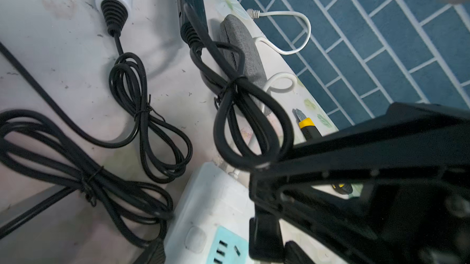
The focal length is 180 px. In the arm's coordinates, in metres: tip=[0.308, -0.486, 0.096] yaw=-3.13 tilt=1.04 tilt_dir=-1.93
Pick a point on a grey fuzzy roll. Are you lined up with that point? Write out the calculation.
Grey fuzzy roll: at (250, 58)
Spot straight below the gripper: (190, 239)
Gap right in the picture ≈ 0.061 m
Gap up in the picture ≈ 0.197 m
Picture right, in the arm's axes = (cos(yaw), sin(yaw)) = (cos(-3.13), sin(-3.13)) = (-1.000, -0.012)
Picture up, in the arm's axes = (-sin(yaw), cos(yaw)) = (0.012, -1.000)
Move = gap right * picture right + gap up * picture up = 0.061 * (-1.000, -0.012) + 0.197 * (0.012, -1.000) = (-0.059, -0.198) m
New position = tip + move = (0.308, -0.486) + (-0.059, -0.198) = (0.249, -0.684) m
Distance to move = sqrt((-0.059)^2 + (-0.198)^2) = 0.207 m
Lined up (within 0.02 m)? 0.207 >= 0.02, so no
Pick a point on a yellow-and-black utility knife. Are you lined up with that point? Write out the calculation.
Yellow-and-black utility knife: at (308, 127)
Spot straight below the gripper: (190, 239)
Gap right in the picture ≈ 0.216 m
Gap up in the picture ≈ 0.161 m
Picture right, in the arm's axes = (cos(yaw), sin(yaw)) = (cos(-3.13), sin(-3.13)) = (-1.000, -0.012)
Picture up, in the arm's axes = (-sin(yaw), cos(yaw)) = (0.012, -1.000)
Move = gap right * picture right + gap up * picture up = 0.216 * (-1.000, -0.012) + 0.161 * (0.012, -1.000) = (-0.214, -0.164) m
New position = tip + move = (0.308, -0.486) + (-0.214, -0.164) = (0.094, -0.650) m
Distance to move = sqrt((-0.214)^2 + (-0.164)^2) = 0.270 m
Lined up (within 0.02 m)? 0.270 >= 0.02, so no
